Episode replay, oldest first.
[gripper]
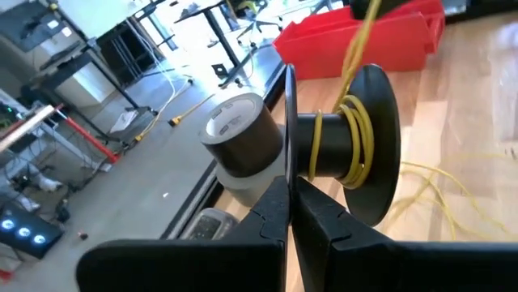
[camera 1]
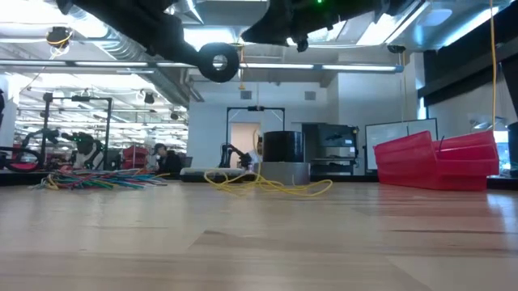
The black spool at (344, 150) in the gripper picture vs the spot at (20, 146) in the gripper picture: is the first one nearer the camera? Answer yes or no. yes
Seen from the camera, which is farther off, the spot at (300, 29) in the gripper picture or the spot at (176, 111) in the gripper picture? spot at (176, 111) in the gripper picture
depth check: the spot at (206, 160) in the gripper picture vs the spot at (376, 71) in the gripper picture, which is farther spot at (206, 160) in the gripper picture
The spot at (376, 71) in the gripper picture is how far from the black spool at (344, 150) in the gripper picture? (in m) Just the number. 0.04
